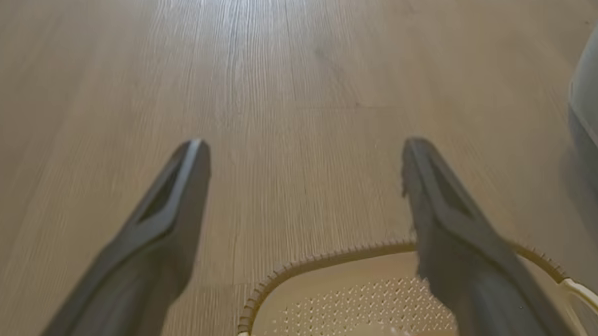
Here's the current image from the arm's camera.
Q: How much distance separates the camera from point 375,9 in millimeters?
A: 995
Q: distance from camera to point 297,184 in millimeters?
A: 686
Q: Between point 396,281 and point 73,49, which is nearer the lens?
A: point 396,281
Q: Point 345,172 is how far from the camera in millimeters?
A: 699
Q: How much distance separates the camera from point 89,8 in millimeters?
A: 973
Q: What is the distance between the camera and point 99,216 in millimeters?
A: 651
